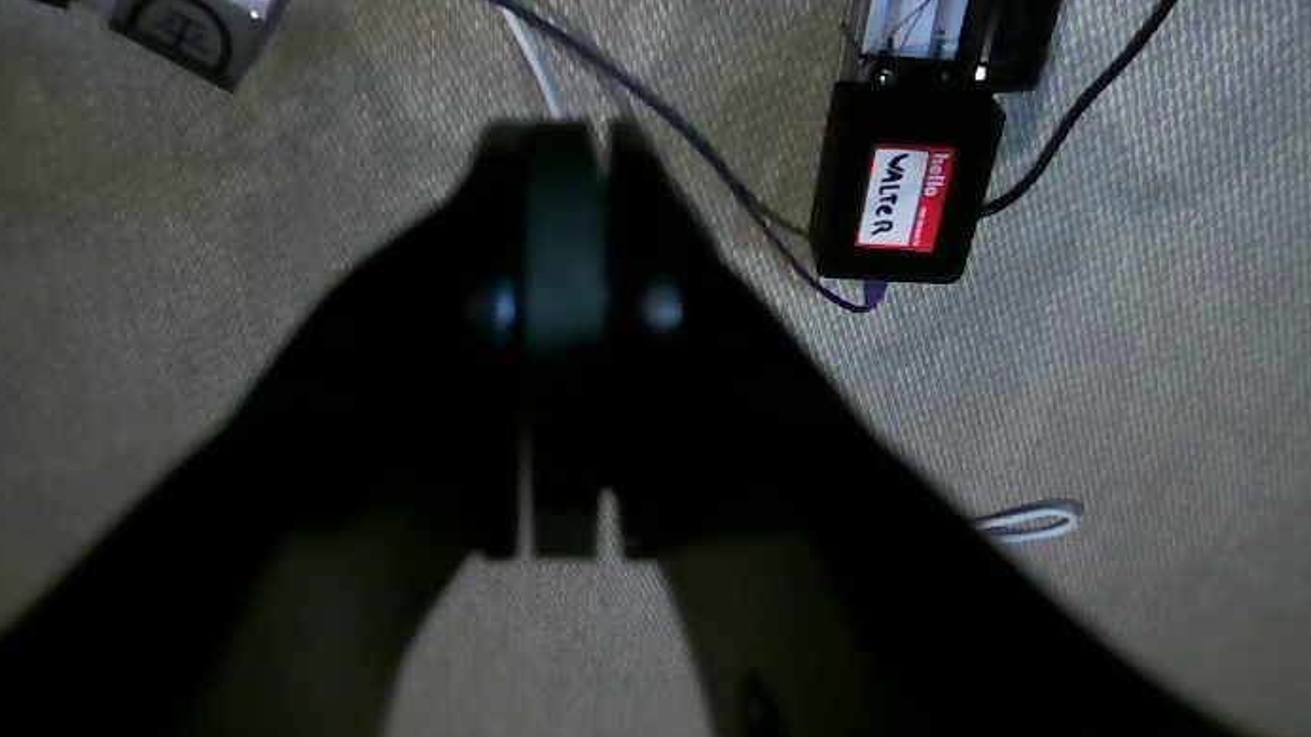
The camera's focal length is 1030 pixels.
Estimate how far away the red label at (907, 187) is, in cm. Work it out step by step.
True span: about 6.8 cm
Edge pixels: (895, 248), (916, 146)
Span in the image = sqrt((916 - 895)^2 + (248 - 146)^2) = 104 px
Depth = focal length * true span / span in the image = 1030 * 6.8 / 104 = 67.3 cm
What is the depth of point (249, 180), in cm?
77.7
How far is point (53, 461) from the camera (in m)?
0.936
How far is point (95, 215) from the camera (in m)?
0.801
